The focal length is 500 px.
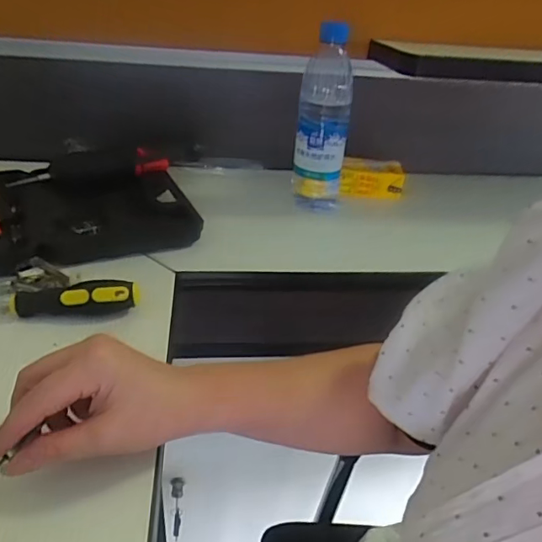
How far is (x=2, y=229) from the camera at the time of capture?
527mm

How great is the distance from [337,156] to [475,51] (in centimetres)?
27.0

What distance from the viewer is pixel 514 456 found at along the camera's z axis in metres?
0.240

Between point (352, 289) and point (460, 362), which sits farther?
point (352, 289)

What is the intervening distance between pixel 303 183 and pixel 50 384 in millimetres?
458

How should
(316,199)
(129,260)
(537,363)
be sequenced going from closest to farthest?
(537,363) < (129,260) < (316,199)

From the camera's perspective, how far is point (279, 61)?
2.273 ft

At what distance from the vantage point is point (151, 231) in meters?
0.563

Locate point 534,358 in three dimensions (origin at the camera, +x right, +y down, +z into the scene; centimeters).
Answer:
(13.7, 4.5, 25.9)

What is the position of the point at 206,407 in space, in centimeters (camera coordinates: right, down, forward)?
(-4.1, 8.7, 31.4)

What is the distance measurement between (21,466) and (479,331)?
26.8 cm

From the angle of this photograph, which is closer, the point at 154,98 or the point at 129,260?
the point at 129,260

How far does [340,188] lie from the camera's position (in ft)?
2.257

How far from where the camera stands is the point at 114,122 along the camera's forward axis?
2.302 ft

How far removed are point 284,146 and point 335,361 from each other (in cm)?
42.3

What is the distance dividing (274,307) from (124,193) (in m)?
0.240

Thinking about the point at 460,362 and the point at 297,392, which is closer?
the point at 460,362

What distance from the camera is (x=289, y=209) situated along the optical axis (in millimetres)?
653

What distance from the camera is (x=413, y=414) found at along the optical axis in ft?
1.062

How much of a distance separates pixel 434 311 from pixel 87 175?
46.0 cm

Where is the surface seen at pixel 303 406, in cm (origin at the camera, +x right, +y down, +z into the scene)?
(2.4, 9.8, 36.0)

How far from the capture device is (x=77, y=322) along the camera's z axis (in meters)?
0.433

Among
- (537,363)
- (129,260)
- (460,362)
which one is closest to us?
(537,363)
